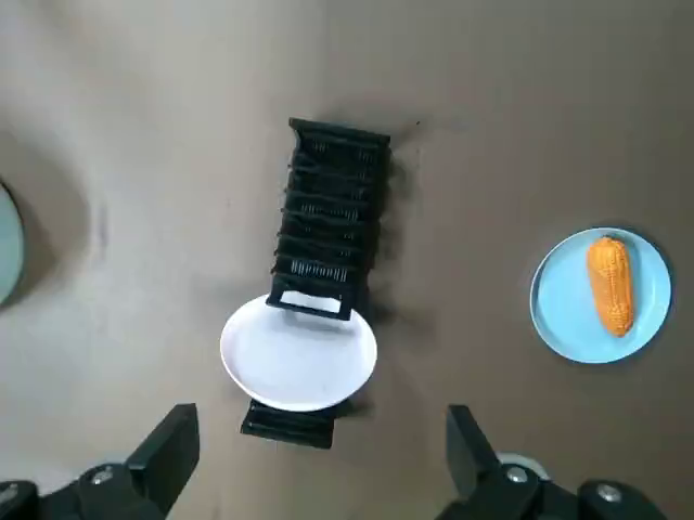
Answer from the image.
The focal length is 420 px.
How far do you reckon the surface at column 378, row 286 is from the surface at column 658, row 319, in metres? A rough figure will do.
0.38
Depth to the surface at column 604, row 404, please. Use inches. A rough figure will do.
23
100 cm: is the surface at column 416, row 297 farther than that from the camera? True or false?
False
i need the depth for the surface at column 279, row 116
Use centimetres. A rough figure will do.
55
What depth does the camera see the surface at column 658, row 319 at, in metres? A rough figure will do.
0.56
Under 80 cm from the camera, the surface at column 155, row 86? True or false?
True
